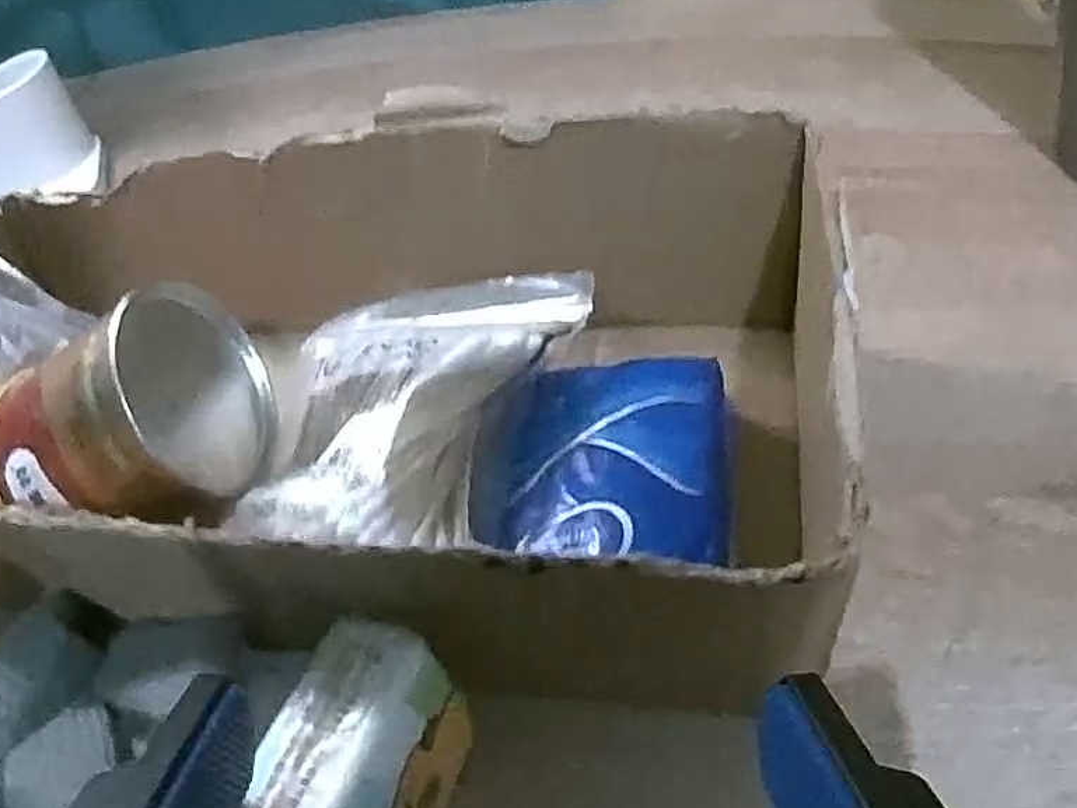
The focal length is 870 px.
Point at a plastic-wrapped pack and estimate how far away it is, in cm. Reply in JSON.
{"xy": [350, 800], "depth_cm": 13.3}
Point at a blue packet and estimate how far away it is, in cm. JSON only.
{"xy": [616, 464], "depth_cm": 18.7}
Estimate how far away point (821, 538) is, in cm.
15.2
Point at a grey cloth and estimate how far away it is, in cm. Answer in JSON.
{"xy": [39, 749], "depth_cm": 14.4}
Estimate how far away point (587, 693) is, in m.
0.175
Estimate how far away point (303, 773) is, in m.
0.135
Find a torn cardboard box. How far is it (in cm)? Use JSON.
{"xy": [378, 604], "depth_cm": 15.0}
